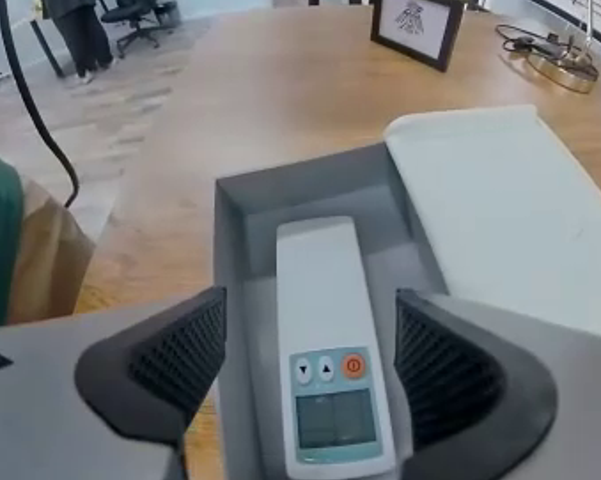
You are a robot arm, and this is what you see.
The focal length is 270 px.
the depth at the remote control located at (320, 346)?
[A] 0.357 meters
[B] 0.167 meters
[B] 0.167 meters

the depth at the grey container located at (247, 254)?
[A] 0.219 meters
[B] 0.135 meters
[A] 0.219 meters

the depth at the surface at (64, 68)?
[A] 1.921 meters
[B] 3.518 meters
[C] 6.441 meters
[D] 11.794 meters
[A] 1.921 meters

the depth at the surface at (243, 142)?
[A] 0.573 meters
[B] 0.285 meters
[B] 0.285 meters

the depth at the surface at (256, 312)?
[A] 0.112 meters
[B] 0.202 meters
[B] 0.202 meters

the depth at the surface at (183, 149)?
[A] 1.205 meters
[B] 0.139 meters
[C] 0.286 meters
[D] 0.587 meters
[C] 0.286 meters

